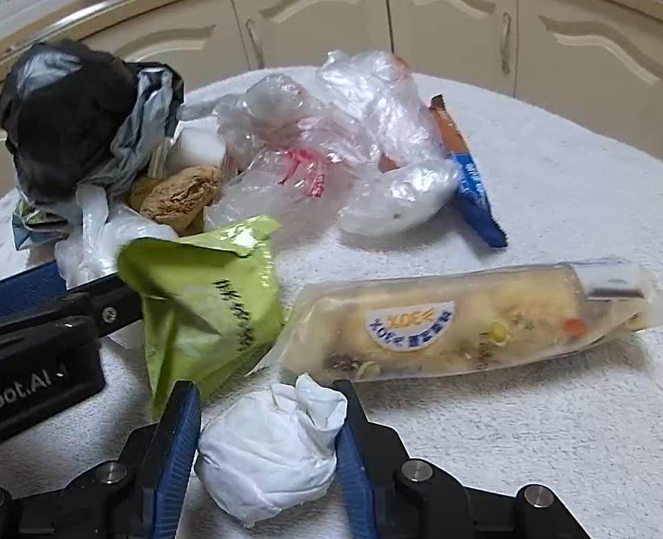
(1) Please tell me the depth of the spot at (207, 534) as seen from the camera. Report lengths in inches. Answer in a sentence.
Solution: The distance between the camera and the spot at (207, 534) comes out to 4.1 inches.
(2) Of the spot at (357, 299) and the spot at (34, 195), which lies nearer to the camera? Use a full sentence.
Solution: Weighing the spot at (357, 299) against the spot at (34, 195) for camera distance, the nearer is the spot at (357, 299).
(3) nearer the camera? the spot at (337, 123) or the spot at (533, 388)
Use a full sentence.
Solution: Between the spot at (337, 123) and the spot at (533, 388), the one closer to the camera is the spot at (533, 388).
(4) Distance of the spot at (487, 213) from the lens in inches? Use a full sentence.
Solution: The distance between the lens and the spot at (487, 213) is 6.9 inches.
(5) The spot at (337, 123) and the spot at (207, 534): distance in inches? Use a full sentence.
Solution: In the real scene, the spot at (337, 123) and the spot at (207, 534) are separated by 7.0 inches, point to point.
(6) Report the depth value at the spot at (260, 535). Report lengths in inches. Use a full sentence.
Solution: The camera is separated from the spot at (260, 535) by 4.1 inches.
